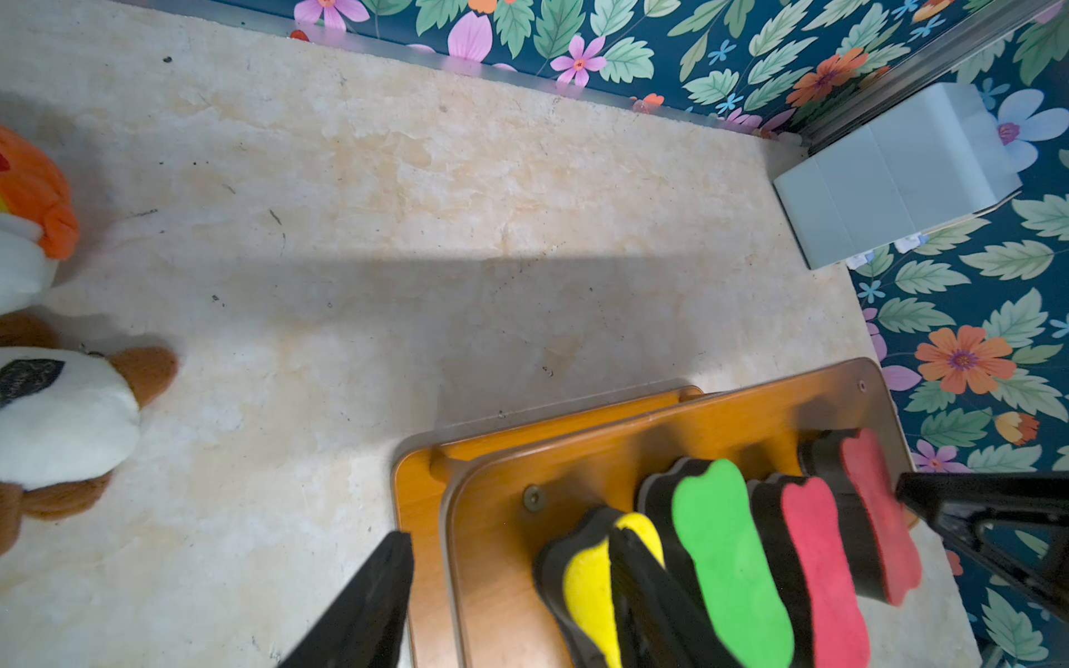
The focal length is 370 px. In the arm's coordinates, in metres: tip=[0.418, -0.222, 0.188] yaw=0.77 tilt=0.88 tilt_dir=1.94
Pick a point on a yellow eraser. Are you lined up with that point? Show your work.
Yellow eraser: pixel (583, 585)
Going straight down, the gripper lands at: (481, 532)
Error right in the image ~ 0.024 m
Error up in the image ~ -0.012 m
Image right, in the arm's axes = (cos(yaw), sin(yaw)) = (cos(0.77), sin(0.77)) = (0.718, 0.696)
Image up, in the arm's axes = (-sin(yaw), cos(yaw)) = (-0.696, 0.718)
Move = error right * image right + error up * image up = 0.024 * (0.718, 0.696) + (-0.012) * (-0.696, 0.718) = (0.026, 0.008) m
New position = tip + move = (0.418, -0.222) + (0.026, 0.008) = (0.444, -0.214) m
Length of the move = sqrt(0.026**2 + 0.008**2) = 0.027 m
Lined up (within 0.02 m)? 0.027 >= 0.02, so no
